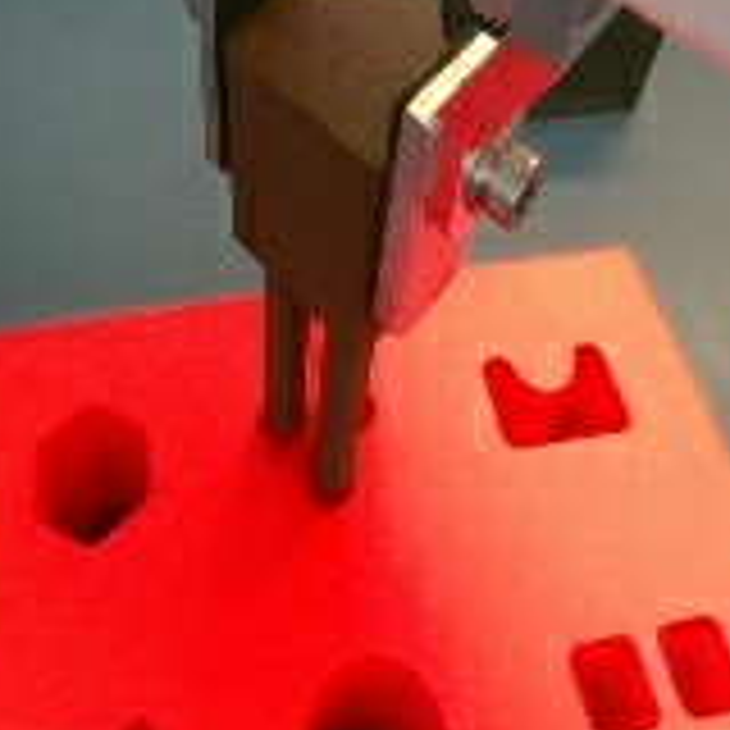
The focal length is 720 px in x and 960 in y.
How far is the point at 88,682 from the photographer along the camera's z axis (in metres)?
0.171

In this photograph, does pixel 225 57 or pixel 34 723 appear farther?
pixel 34 723

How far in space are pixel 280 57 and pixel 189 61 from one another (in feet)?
0.871

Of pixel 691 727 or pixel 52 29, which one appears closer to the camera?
pixel 691 727

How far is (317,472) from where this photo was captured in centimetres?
19.6

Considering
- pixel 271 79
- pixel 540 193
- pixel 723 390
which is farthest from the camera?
pixel 540 193

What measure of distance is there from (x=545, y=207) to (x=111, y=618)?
250 mm

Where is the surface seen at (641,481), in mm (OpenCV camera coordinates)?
(80, 26, 221)

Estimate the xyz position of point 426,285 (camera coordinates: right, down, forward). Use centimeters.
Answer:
(1.1, -1.1, 13.3)

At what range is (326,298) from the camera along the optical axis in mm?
147

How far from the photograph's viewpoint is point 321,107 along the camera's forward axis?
0.125m

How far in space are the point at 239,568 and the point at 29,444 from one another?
68mm

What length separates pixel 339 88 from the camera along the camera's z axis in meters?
0.128

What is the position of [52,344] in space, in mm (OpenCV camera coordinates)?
(-98, -5, 215)

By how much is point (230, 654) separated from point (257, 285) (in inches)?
5.88

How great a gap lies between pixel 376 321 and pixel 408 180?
0.034 meters

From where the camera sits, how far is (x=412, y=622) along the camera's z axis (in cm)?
19.0

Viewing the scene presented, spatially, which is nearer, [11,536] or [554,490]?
[11,536]

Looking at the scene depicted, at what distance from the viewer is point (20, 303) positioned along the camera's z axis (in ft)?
0.928

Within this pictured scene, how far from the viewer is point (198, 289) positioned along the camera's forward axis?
0.299 m

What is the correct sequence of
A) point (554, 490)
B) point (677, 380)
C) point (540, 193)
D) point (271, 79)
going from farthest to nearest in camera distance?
1. point (540, 193)
2. point (677, 380)
3. point (554, 490)
4. point (271, 79)

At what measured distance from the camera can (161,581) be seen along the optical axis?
186mm

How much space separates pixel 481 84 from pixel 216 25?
0.172 feet
